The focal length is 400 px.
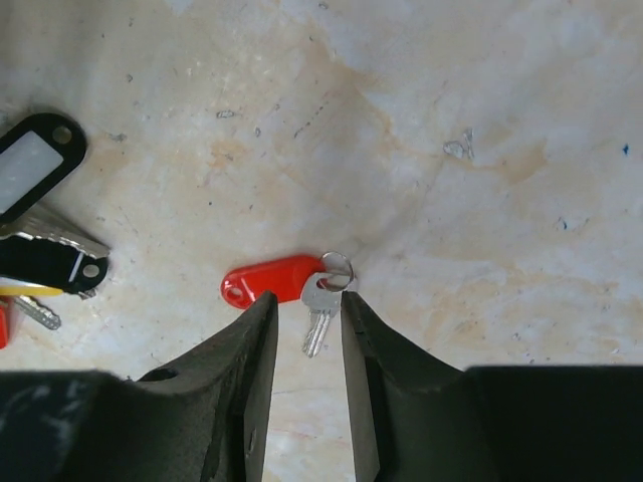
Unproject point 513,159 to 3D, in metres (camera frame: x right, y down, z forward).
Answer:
(0.073, -0.032, 0.148)

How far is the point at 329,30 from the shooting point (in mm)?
129

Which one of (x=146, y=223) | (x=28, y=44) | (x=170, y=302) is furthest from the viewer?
(x=170, y=302)

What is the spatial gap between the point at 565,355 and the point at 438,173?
0.404ft

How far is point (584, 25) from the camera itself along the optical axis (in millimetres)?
126

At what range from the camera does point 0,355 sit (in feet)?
0.674

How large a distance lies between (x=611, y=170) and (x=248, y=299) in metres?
0.157

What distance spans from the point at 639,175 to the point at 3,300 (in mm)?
280

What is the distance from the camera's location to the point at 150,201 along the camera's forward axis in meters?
0.160

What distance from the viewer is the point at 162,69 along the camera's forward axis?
136 mm

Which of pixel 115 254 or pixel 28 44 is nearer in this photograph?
pixel 28 44

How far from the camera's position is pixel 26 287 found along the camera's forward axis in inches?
6.96

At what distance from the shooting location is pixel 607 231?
0.162 meters

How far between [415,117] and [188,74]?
82 millimetres

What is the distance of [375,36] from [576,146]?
0.085m

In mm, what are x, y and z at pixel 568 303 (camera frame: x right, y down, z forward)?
(114, 28, 181)

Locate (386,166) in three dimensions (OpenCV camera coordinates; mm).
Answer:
(25, -30, 151)

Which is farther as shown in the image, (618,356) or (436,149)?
(618,356)

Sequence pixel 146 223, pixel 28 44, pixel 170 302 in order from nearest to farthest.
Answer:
pixel 28 44 < pixel 146 223 < pixel 170 302

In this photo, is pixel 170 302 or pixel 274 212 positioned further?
pixel 170 302

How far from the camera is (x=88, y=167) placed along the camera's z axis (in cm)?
15.3

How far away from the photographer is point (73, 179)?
6.14 inches

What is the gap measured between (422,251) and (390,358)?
0.095m
